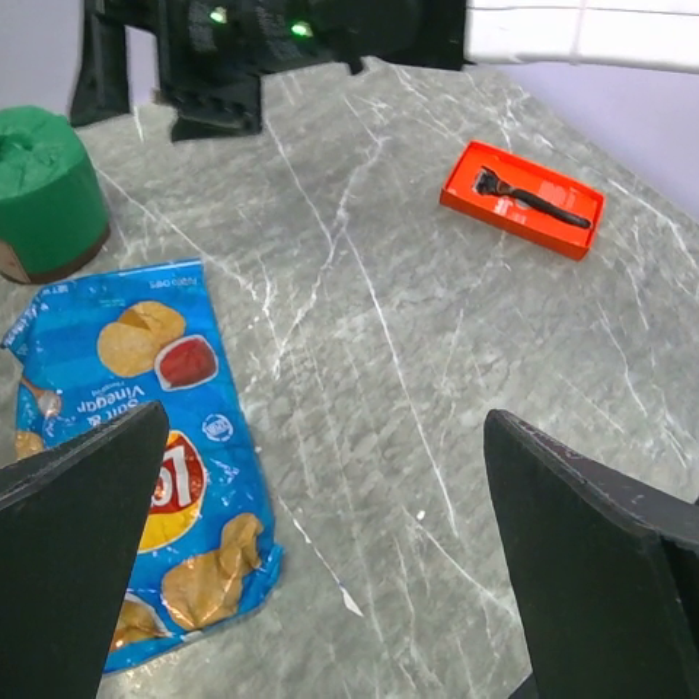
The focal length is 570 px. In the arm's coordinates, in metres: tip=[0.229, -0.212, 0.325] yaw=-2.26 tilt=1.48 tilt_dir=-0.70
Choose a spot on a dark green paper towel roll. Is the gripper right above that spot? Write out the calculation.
Dark green paper towel roll: pixel (12, 168)
Where the gripper would land: (281, 620)
Offset right in the image ≈ -0.242 m
Offset up in the image ≈ 0.300 m
Image right, in the arm's axes = (cos(yaw), sin(yaw)) = (cos(-2.26), sin(-2.26)) = (-0.636, -0.772)
Image up, in the arm's axes = (-sin(yaw), cos(yaw)) = (0.772, -0.636)
Move = offset right * image right + offset up * image up = -0.242 * (-0.636, -0.772) + 0.300 * (0.772, -0.636) = (0.386, -0.004) m
Target = tip + move = (0.229, -0.212) + (0.386, -0.004) = (0.615, -0.216) m
Distance to move = sqrt(0.386^2 + (-0.004)^2) = 0.386 m
Lined up (within 0.02 m)? 0.386 >= 0.02, so no
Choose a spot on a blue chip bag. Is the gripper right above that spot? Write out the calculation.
Blue chip bag: pixel (105, 342)
Where the gripper would land: (281, 620)
Offset right in the image ≈ -0.166 m
Offset up in the image ≈ 0.204 m
Image right, in the arm's axes = (cos(yaw), sin(yaw)) = (cos(-2.26), sin(-2.26)) = (-0.636, -0.772)
Image up, in the arm's axes = (-sin(yaw), cos(yaw)) = (0.772, -0.636)
Move = offset right * image right + offset up * image up = -0.166 * (-0.636, -0.772) + 0.204 * (0.772, -0.636) = (0.263, -0.002) m
Target = tip + move = (0.229, -0.212) + (0.263, -0.002) = (0.492, -0.214) m
Distance to move = sqrt(0.263^2 + (-0.002)^2) = 0.263 m
Lined up (within 0.02 m)? 0.263 >= 0.02, so no
